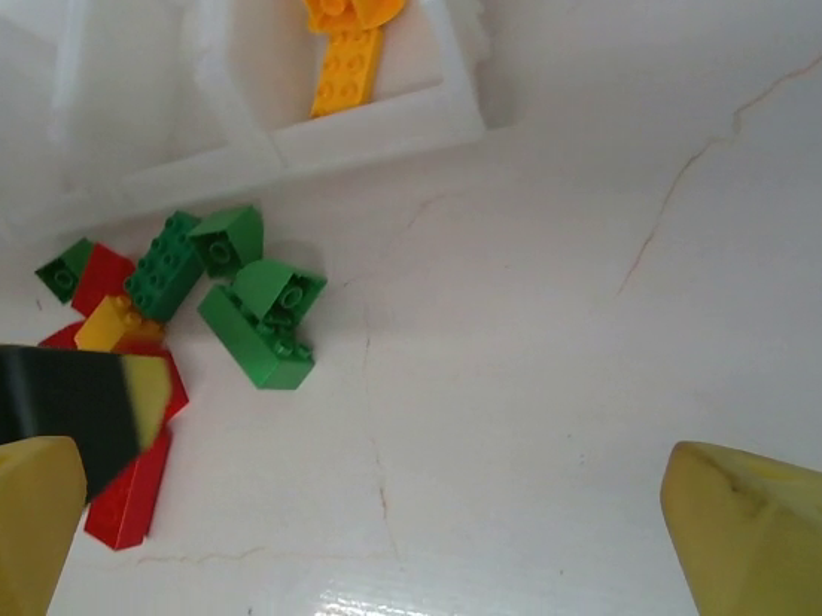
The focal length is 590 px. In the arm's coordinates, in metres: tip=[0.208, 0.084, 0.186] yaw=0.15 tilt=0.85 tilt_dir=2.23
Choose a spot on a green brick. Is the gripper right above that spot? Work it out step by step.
Green brick: pixel (270, 356)
Spot straight below the gripper: (576, 432)
Gap right in the image ≈ -0.138 m
Gap up in the image ≈ 0.034 m
Image right, in the arm's axes = (cos(yaw), sin(yaw)) = (cos(0.15), sin(0.15)) = (0.989, 0.149)
Image up, in the arm's axes = (-sin(yaw), cos(yaw)) = (-0.149, 0.989)
Move = gap right × image right + gap up × image up = -0.138 × (0.989, 0.149) + 0.034 × (-0.149, 0.989) = (-0.142, 0.013) m
New position = tip + move = (0.208, 0.084) + (-0.142, 0.013) = (0.066, 0.097) m
Length of the move = √((-0.142)² + 0.013²) = 0.143 m
Lined up (within 0.02 m)? 0.143 ≥ 0.02, so no
